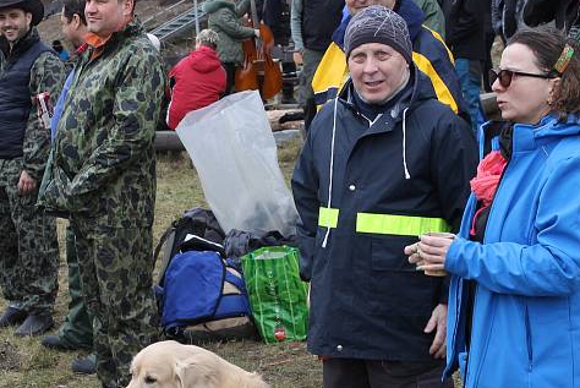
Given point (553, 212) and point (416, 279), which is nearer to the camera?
point (553, 212)

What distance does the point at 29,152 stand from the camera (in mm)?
6609

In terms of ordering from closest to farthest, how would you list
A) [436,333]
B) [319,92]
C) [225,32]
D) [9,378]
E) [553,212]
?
[553,212] → [436,333] → [319,92] → [9,378] → [225,32]

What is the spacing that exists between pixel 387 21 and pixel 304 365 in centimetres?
310

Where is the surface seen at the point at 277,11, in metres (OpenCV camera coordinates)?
(-0.20, -2.71, 15.26)

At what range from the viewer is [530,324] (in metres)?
2.88

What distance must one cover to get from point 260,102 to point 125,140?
2664mm

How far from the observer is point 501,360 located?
2899 mm

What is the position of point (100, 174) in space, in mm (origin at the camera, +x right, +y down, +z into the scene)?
(-917, -96, 4902)

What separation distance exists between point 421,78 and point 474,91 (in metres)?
6.86

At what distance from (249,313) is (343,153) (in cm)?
328

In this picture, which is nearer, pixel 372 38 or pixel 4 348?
pixel 372 38

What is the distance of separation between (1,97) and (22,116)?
20 cm

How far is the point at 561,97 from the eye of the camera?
9.58 ft

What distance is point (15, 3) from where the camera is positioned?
6.62 m

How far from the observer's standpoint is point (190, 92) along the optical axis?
1068cm

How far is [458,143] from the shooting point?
3.42 m

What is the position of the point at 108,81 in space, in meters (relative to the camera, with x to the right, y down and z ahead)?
(-0.89, -0.55, 4.97)

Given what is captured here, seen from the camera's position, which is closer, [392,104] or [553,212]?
[553,212]

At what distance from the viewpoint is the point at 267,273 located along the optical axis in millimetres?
6550

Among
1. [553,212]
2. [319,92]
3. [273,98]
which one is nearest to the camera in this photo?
[553,212]

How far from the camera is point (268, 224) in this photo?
713 centimetres

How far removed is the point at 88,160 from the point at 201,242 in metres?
1.97
